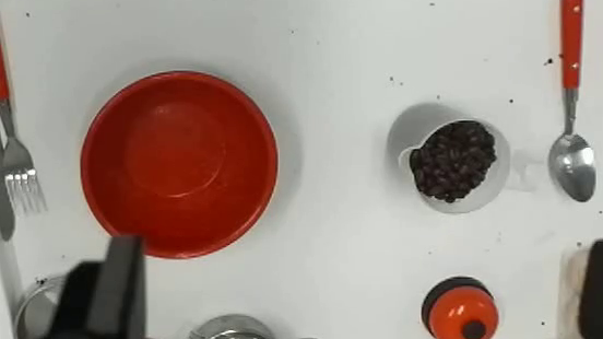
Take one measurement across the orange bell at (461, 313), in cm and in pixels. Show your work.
True size ≈ 6.6 cm
Opposite edges: (436, 338), (486, 289)
Size in the image = √((486 − 436)² + (338 − 289)²) = 70 px
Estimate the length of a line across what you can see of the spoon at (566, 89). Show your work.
True size ≈ 18.0 cm
Opposite edges: (561, 4), (574, 198)
Size in the image = √((574 − 561)² + (198 − 4)²) = 194 px
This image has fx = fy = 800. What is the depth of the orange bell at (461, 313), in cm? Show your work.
Depth = focal length × true size / size in the image = 800 × 6.6 / 70 = 75.4 cm
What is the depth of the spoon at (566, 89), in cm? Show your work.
Depth = focal length × true size / size in the image = 800 × 18.0 / 194 = 74.2 cm
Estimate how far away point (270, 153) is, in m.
0.699
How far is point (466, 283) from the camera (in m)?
0.775
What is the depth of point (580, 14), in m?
0.703
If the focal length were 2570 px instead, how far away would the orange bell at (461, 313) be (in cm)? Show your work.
Depth = focal length × true size / size in the image = 2570 × 6.6 / 70 = 242.3 cm
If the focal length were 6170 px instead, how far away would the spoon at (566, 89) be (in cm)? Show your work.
Depth = focal length × true size / size in the image = 6170 × 18.0 / 194 = 572.5 cm
